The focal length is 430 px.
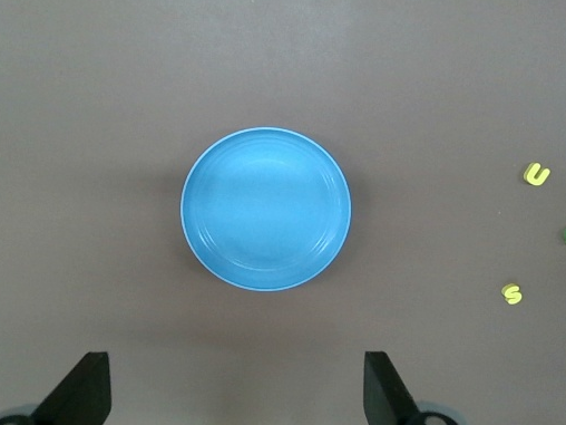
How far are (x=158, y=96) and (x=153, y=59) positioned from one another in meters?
0.040

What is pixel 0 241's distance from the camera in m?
0.519

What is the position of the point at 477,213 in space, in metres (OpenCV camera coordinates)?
(0.238, 0.001, 0.539)

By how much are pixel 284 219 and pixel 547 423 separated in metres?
0.483

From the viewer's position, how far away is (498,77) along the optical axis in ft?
1.621

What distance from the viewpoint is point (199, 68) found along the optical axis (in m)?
0.475

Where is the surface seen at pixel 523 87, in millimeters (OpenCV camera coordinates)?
(275, -144, 499)

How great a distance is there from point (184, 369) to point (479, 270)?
1.336ft

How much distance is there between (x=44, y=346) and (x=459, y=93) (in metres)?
0.610

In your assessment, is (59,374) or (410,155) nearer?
(410,155)

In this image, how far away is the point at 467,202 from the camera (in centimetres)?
53.4

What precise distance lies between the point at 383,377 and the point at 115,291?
48.3 cm

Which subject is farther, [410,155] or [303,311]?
[303,311]

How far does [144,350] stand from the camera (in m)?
0.570

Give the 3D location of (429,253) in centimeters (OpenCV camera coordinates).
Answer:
(18.3, 5.1, 55.1)

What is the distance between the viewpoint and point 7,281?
1.753 ft

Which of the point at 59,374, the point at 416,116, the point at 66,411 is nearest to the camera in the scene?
the point at 66,411

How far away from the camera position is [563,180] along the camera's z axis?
1.747 ft

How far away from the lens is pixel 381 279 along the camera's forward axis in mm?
557

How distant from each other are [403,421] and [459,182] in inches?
18.00

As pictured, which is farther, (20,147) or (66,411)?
(20,147)

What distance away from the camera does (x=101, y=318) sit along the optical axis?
0.554 meters

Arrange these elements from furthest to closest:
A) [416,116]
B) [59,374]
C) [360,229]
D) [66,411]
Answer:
[59,374] → [360,229] → [416,116] → [66,411]
